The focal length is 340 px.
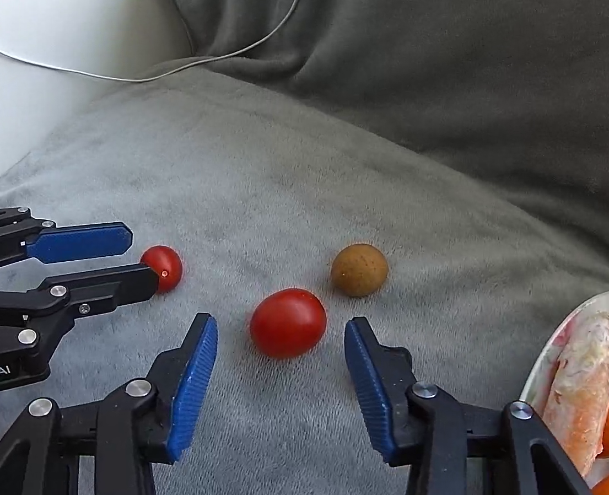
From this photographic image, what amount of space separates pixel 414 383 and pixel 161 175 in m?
0.211

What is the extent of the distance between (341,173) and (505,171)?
12.6cm

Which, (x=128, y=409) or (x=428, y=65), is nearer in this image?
(x=128, y=409)

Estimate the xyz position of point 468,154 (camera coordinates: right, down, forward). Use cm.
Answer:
(12.5, -6.9, 22.9)

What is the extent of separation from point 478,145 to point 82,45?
39.3 centimetres

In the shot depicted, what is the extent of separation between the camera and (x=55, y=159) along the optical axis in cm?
24.9

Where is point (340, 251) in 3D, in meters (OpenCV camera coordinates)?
(0.018, 0.002, 0.166)

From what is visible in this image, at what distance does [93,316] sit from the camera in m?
0.163

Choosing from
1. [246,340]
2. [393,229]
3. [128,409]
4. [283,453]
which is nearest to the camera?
[128,409]

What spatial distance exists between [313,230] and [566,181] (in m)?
0.184

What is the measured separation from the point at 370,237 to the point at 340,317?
0.164 feet

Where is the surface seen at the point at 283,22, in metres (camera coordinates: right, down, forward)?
(-0.015, -0.199, 0.254)

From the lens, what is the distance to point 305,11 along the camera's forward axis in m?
0.234

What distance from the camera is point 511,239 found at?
0.587 ft

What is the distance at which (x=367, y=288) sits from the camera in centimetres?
15.8

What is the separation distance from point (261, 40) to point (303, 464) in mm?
333

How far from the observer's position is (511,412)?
0.220 feet

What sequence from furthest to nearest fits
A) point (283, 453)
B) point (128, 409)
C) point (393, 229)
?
point (393, 229), point (283, 453), point (128, 409)

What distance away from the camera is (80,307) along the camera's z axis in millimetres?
115

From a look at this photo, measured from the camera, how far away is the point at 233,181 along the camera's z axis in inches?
8.44

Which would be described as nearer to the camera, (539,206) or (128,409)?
(128,409)

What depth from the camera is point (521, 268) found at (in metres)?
0.166

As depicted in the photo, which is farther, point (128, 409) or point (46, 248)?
point (46, 248)
